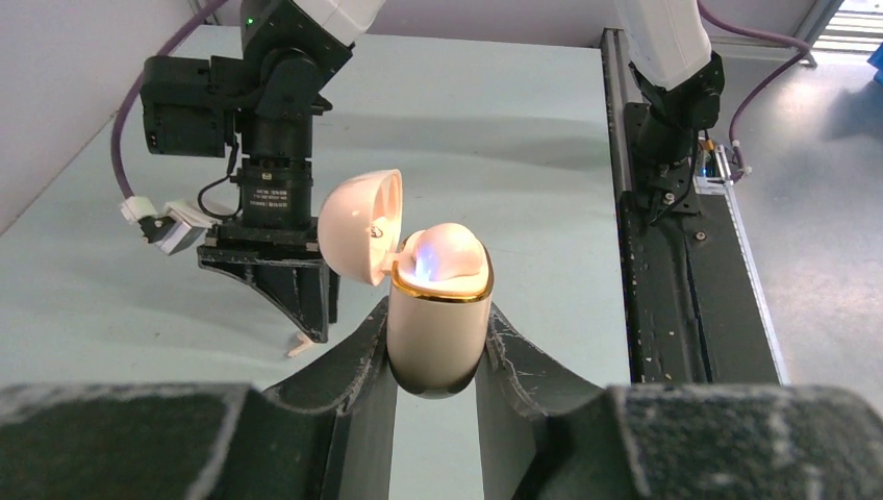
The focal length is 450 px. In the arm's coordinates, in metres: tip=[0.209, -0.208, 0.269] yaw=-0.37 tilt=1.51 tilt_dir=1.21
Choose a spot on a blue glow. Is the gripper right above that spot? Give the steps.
Blue glow: pixel (425, 267)
Where the gripper would land: (457, 469)
Offset right in the image ≈ -0.001 m
Offset up in the image ≈ -0.020 m (measured parallel to the ground, though from here the point appears above the landing spot)
Image right, in the arm's axes = (cos(yaw), sin(yaw)) = (cos(-0.37), sin(-0.37)) = (0.932, -0.362)
Image up, in the arm's axes = (-sin(yaw), cos(yaw)) = (0.362, 0.932)
Move = offset right * image right + offset up * image up = -0.001 * (0.932, -0.362) + (-0.020) * (0.362, 0.932) = (-0.008, -0.018) m
Goal = tip + move = (0.209, -0.208) + (-0.008, -0.018) = (0.201, -0.226) m
Distance to move = sqrt((-0.008)^2 + (-0.018)^2) = 0.01970 m
Lined up (within 0.02 m)? 0.01970 < 0.02, so yes
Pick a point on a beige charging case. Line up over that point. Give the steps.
Beige charging case: pixel (436, 322)
Where the gripper would land: (457, 469)
Offset right in the image ≈ 0.002 m
Offset up in the image ≈ -0.030 m (measured parallel to the ground, though from here the point appears above the landing spot)
Image right, in the arm's axes = (cos(yaw), sin(yaw)) = (cos(-0.37), sin(-0.37)) = (0.932, -0.362)
Image up, in the arm's axes = (-sin(yaw), cos(yaw)) = (0.362, 0.932)
Move = offset right * image right + offset up * image up = 0.002 * (0.932, -0.362) + (-0.030) * (0.362, 0.932) = (-0.009, -0.029) m
Goal = tip + move = (0.209, -0.208) + (-0.009, -0.029) = (0.200, -0.237) m
Distance to move = sqrt((-0.009)^2 + (-0.029)^2) = 0.030 m
Lined up before moving (within 0.02 m)? 0.030 >= 0.02, so no
